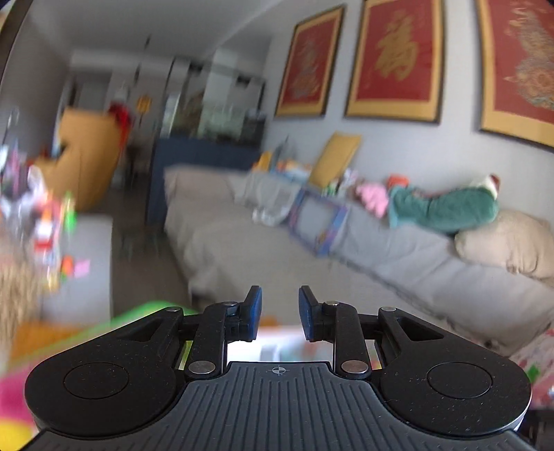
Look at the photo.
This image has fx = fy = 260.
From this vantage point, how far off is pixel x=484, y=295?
It's roughly 0.662 meters from the lens.
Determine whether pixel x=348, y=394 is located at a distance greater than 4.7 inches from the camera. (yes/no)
No.
